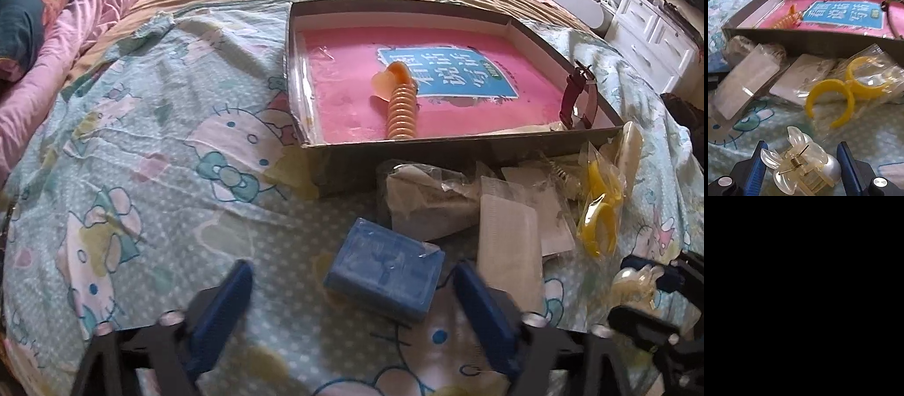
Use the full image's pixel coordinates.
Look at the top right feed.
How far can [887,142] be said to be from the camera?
0.128 metres

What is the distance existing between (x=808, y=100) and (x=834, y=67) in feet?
0.175

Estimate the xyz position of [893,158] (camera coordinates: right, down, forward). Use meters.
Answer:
(0.064, 0.043, 0.118)

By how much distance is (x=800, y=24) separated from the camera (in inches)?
9.98

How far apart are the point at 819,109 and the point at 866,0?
0.814 feet

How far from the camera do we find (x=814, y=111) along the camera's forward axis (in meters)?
0.142

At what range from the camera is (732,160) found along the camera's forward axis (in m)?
0.135

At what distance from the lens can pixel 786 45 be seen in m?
0.199

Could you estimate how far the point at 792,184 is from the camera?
94mm

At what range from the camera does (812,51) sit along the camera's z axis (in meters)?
0.194

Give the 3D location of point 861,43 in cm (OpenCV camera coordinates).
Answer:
(5.2, -5.1, 16.3)

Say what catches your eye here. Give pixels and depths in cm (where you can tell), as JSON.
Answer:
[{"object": "clear bag", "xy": [846, 89]}, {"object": "shallow dark tray", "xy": [834, 44], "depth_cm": 17.6}]

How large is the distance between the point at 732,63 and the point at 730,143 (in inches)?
4.04

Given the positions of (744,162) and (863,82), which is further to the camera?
(863,82)

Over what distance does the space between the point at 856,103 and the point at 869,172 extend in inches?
2.29

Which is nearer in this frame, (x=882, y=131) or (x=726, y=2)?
(x=882, y=131)

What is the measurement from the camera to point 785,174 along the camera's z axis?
0.315 feet

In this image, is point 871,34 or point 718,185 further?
point 871,34
